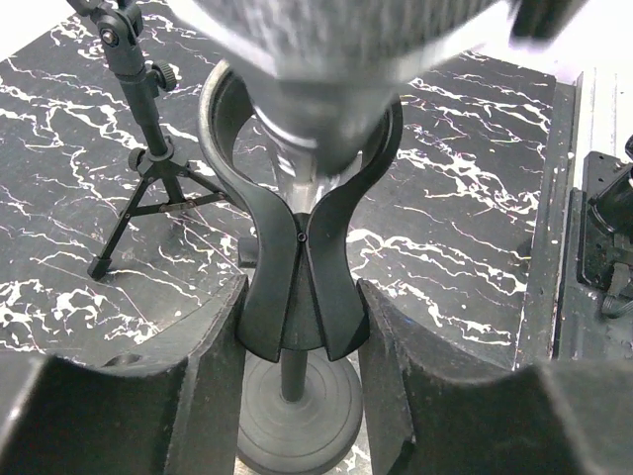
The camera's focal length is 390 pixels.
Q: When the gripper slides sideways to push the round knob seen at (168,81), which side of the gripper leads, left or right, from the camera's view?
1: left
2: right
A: 1
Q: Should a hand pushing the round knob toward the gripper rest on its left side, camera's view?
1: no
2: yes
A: 2
